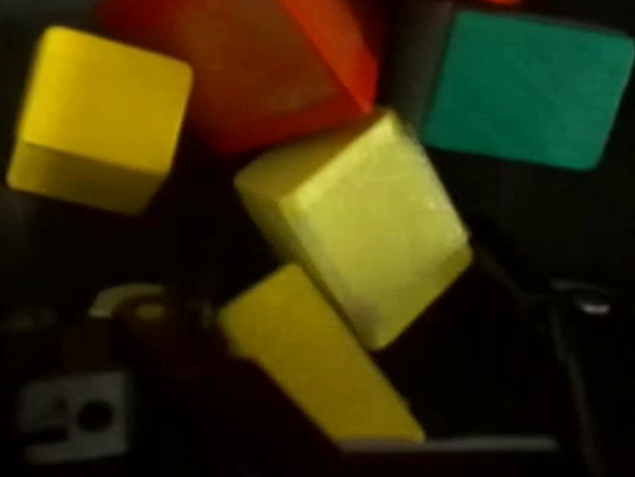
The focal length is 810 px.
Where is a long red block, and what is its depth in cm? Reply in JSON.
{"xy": [238, 1], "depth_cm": 12.2}
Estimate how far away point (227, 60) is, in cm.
12.9
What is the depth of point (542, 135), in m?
0.120
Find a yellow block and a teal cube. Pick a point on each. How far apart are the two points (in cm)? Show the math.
Yellow block: pixel (107, 89), depth ≈ 12.4 cm
Teal cube: pixel (532, 73), depth ≈ 11.7 cm
Difference in the image plane ≈ 6.2 cm
Depth difference = 12.4 - 11.7 = 0.7 cm
Total distance = √(difference in the image plane² + depth difference²) = √(6.2² + 0.7²) = 6.2 cm
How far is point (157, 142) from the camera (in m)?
0.127
